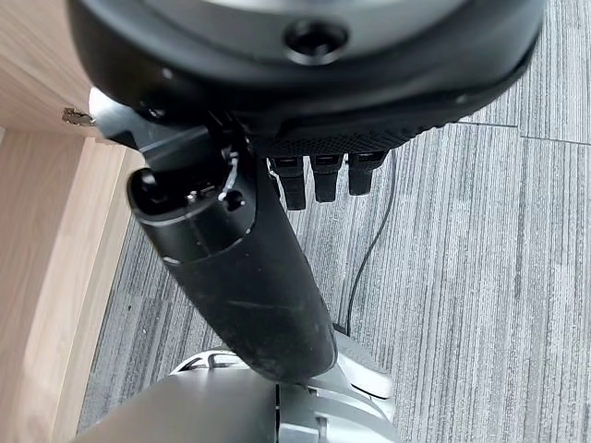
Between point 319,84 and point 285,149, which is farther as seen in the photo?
point 285,149

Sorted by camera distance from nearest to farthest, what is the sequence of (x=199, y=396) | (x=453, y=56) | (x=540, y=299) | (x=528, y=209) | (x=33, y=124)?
(x=453, y=56) → (x=199, y=396) → (x=540, y=299) → (x=528, y=209) → (x=33, y=124)

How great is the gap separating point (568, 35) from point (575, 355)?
66.7 centimetres

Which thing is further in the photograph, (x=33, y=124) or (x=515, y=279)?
(x=33, y=124)

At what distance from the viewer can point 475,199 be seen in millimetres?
556

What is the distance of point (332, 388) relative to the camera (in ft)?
0.392

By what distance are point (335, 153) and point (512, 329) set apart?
1.999 ft

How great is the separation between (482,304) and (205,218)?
0.602 meters

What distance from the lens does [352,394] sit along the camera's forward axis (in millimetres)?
122

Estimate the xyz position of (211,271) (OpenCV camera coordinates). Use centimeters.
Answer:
(-2.0, 1.0, 6.7)

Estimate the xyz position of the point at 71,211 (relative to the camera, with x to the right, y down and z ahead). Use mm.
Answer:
(-464, -39, 580)

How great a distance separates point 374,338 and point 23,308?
69.2cm

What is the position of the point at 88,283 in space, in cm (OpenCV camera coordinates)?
(-40.5, 10.4, 54.6)

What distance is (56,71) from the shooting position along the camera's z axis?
39.6 cm

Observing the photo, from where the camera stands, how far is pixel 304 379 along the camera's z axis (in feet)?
0.341

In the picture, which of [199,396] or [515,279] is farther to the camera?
[515,279]

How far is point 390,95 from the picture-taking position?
48 mm

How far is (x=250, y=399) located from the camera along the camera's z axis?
0.095m

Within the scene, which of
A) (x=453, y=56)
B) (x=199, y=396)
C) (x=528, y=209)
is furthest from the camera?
(x=528, y=209)

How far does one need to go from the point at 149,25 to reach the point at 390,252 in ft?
1.844

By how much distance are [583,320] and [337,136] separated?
0.688 m

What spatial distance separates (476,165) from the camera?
56.9 centimetres

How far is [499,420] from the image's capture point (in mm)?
480
